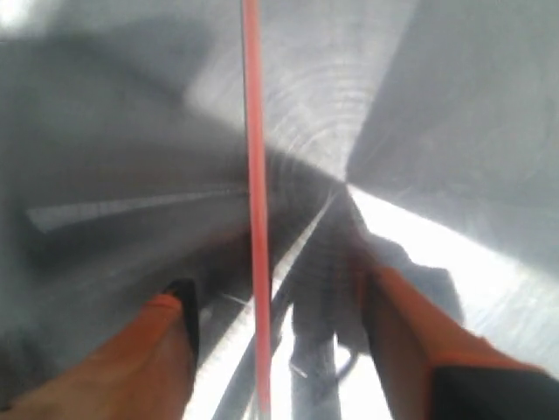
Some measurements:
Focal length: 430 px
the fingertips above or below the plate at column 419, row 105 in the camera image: below
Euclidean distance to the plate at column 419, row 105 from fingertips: 7.7 centimeters
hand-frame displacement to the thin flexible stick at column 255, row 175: left 0.9 centimeters, up 3.0 centimeters, forward 3.3 centimeters
